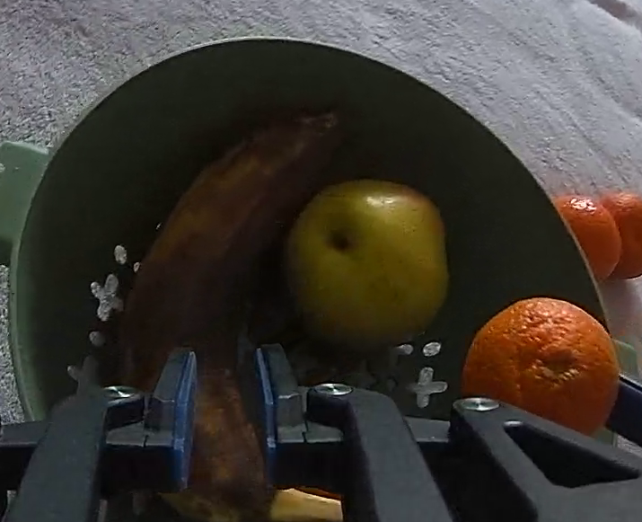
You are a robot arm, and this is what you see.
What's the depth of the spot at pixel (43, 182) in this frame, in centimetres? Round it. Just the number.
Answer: 15
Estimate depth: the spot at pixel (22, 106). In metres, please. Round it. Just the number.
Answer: 0.24
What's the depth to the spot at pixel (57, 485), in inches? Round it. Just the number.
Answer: 3
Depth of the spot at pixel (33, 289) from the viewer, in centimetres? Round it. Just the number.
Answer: 15
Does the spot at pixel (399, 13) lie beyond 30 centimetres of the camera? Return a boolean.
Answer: true
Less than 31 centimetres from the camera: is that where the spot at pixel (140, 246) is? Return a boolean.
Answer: true
